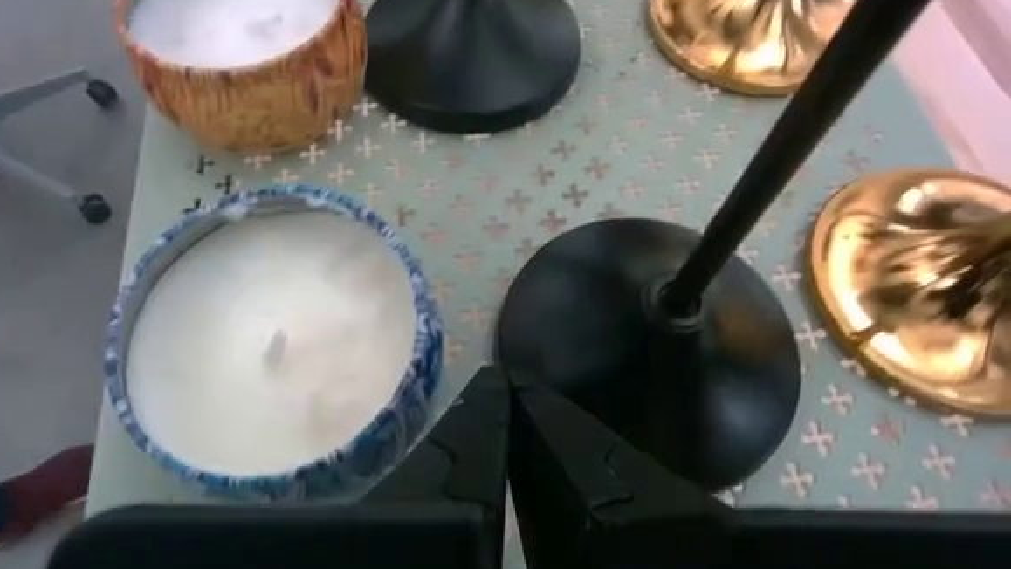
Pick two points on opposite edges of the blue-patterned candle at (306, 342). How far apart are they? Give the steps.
Physical size: about 6.7 cm
Endpoints: (109, 342), (440, 342)
Size in the image = 440 - 109 = 331 px
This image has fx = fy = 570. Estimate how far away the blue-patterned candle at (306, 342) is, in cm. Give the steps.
Depth = focal length * physical size / size in the image = 570 * 6.7 / 331 = 11.5 cm
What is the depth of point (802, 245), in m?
0.15
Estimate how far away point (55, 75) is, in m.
1.40
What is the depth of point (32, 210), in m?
1.33
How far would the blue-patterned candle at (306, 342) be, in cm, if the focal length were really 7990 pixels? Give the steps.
Depth = focal length * physical size / size in the image = 7990 * 6.7 / 331 = 161.7 cm
